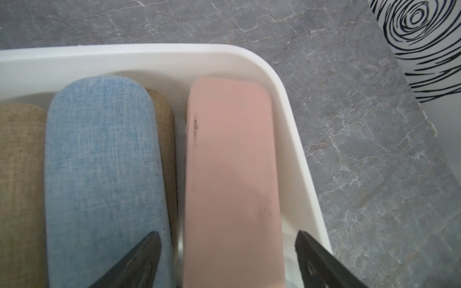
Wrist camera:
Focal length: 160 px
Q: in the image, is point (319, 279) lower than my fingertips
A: yes
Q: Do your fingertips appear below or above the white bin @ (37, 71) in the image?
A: below
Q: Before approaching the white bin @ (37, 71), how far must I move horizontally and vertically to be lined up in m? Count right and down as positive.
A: (-0.136, -0.081)
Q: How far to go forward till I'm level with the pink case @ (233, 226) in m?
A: 0.010
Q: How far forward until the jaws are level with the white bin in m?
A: 0.062
